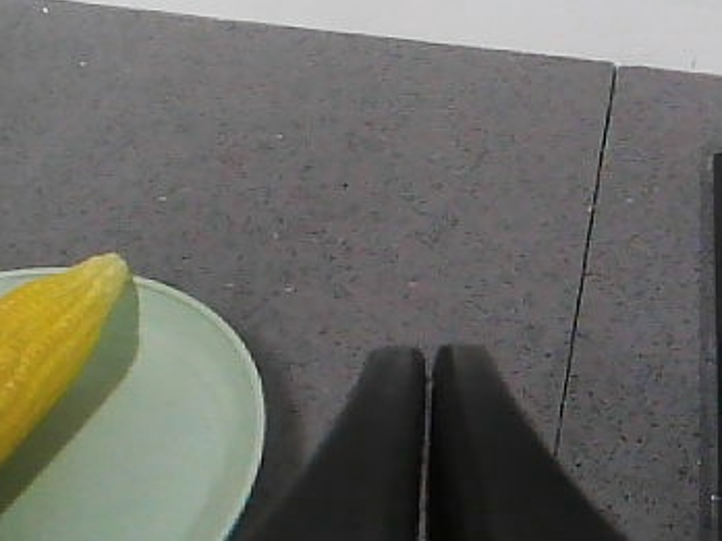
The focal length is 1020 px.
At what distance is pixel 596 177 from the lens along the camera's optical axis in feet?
1.807

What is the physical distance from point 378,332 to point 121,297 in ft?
0.361

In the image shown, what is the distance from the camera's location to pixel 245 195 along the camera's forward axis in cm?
54.4

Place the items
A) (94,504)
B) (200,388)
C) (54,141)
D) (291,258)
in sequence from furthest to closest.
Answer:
(54,141) → (291,258) → (200,388) → (94,504)

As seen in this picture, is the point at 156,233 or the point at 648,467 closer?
the point at 648,467

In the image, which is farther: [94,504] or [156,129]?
[156,129]

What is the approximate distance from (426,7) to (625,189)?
20.8cm

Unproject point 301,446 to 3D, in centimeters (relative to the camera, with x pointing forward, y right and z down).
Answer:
(40.9, -2.2, 6.8)

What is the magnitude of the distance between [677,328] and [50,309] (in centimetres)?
26.3

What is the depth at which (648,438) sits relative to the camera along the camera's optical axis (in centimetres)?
40.5

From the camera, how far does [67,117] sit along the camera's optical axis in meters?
0.611

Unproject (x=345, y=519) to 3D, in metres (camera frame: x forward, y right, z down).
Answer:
(0.082, -0.001, 0.019)

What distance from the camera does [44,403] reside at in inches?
15.38

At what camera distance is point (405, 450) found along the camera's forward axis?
0.093m

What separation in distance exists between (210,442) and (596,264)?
204 mm

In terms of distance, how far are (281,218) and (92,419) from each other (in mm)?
153

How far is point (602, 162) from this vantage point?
0.563 metres

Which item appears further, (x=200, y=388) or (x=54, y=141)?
(x=54, y=141)

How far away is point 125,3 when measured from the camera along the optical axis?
731mm

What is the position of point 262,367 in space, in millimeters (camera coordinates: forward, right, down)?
(443, -41, 41)

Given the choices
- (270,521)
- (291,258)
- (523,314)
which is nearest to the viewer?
(270,521)

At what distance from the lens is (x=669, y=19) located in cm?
62.7

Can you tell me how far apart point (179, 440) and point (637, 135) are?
0.324 metres
